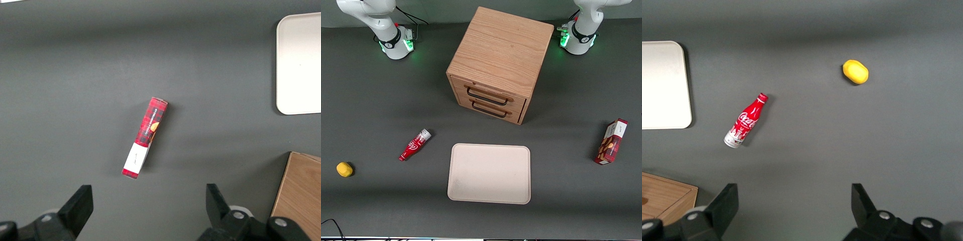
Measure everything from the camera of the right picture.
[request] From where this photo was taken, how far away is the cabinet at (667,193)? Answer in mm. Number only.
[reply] 592
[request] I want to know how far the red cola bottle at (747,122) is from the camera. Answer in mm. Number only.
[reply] 581
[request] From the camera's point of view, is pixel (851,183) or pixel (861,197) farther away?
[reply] pixel (851,183)
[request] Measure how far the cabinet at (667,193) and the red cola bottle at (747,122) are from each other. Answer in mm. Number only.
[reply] 336
